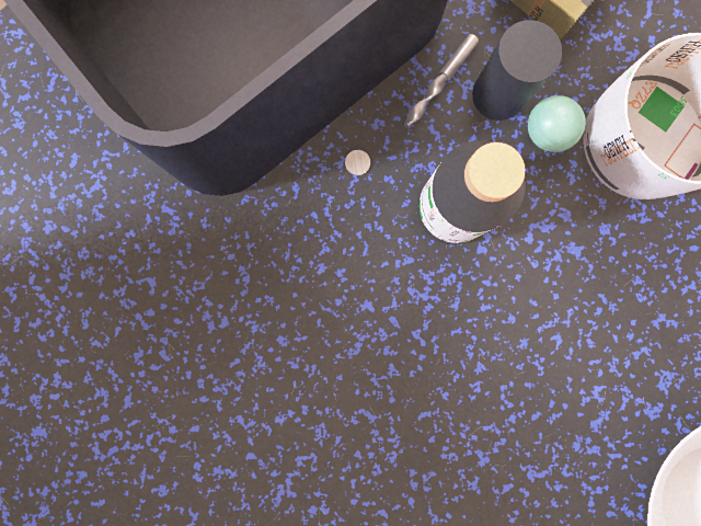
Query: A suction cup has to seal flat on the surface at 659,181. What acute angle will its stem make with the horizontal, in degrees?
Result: 0°
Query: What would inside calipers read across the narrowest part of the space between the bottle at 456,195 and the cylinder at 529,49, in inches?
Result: 1.9 inches
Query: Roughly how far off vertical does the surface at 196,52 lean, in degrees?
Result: 90°
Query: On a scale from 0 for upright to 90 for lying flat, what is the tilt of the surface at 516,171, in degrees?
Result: 90°
